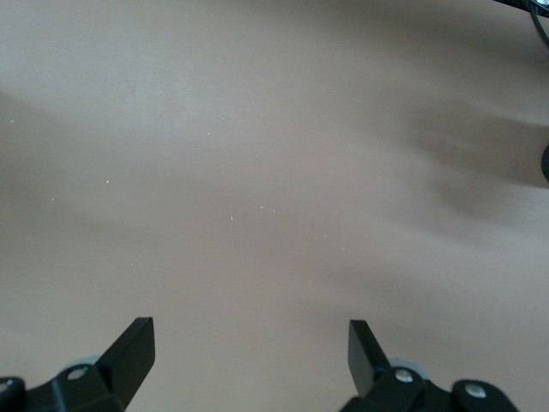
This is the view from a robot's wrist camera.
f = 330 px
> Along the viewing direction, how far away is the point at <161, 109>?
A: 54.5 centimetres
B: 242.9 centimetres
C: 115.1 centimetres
A
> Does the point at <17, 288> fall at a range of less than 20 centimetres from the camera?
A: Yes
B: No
B
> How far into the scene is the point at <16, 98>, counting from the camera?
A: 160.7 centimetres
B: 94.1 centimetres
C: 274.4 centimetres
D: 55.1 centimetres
D
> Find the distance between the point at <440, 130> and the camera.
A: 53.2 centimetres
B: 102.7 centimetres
A
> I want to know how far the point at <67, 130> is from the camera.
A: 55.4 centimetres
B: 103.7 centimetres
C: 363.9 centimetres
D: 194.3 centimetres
A
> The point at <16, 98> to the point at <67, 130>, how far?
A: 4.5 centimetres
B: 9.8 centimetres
B
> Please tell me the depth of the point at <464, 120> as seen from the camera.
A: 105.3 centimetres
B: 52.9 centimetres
B
